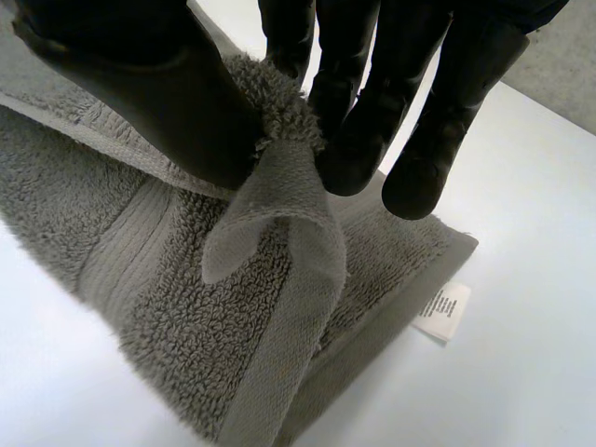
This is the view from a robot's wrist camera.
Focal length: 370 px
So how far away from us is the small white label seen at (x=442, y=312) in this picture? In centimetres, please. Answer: 22.6cm
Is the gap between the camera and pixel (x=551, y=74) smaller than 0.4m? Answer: no
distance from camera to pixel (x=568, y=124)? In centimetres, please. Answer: 51.1cm
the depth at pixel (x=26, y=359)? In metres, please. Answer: 0.161m
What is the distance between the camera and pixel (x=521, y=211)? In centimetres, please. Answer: 32.2cm
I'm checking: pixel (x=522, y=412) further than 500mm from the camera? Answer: no
